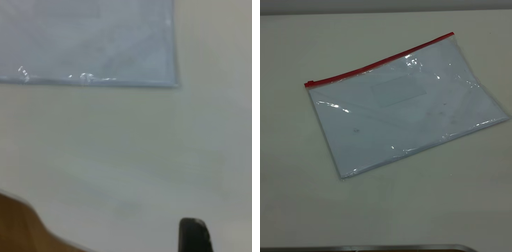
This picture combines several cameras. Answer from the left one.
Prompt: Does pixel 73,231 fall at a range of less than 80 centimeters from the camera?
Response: yes

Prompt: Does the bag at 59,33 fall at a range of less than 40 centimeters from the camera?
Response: no

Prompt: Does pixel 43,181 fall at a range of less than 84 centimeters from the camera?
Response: yes

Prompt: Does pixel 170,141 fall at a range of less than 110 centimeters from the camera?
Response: yes

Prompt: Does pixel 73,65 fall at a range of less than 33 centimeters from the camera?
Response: no

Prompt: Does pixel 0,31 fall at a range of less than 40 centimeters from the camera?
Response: no

